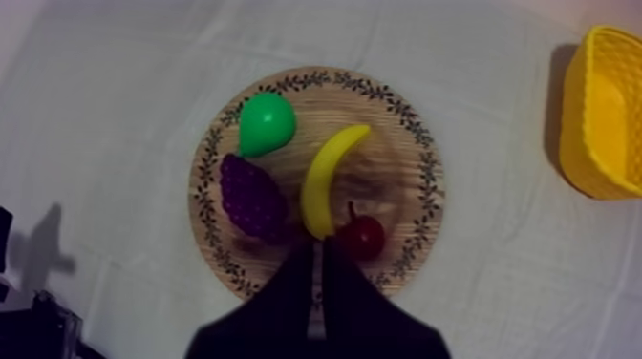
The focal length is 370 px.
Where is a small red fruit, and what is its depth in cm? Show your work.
Pixel: (365, 238)
Edge pixels: (344, 225), (381, 250)
Apparent size = √((381 − 344)² + (250 − 225)²) = 45 px
Physical size ≈ 4.9 cm
Distance from the camera = focal length × physical size ÷ apparent size = 370 × 4.9 ÷ 45 = 40.3 cm
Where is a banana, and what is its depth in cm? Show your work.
Pixel: (326, 177)
Edge pixels: (309, 231), (348, 126)
Apparent size = √((348 − 309)² + (231 − 126)²) = 112 px
Physical size ≈ 12.5 cm
Distance from the camera = focal length × physical size ÷ apparent size = 370 × 12.5 ÷ 112 = 41.3 cm
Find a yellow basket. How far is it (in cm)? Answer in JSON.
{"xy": [601, 115], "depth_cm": 43.6}
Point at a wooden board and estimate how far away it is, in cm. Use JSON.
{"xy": [417, 162], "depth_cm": 42.8}
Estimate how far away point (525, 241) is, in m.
0.414
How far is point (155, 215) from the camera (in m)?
0.442
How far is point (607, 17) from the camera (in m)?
0.470
